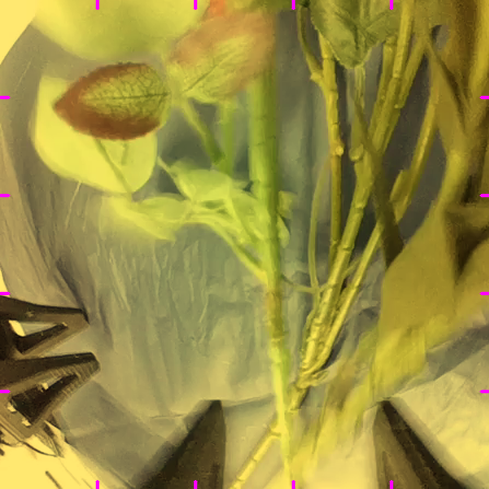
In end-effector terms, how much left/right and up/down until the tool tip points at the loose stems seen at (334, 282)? right 0.9 centimetres, up 1.8 centimetres
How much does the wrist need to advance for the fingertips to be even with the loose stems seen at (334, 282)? 3.8 centimetres
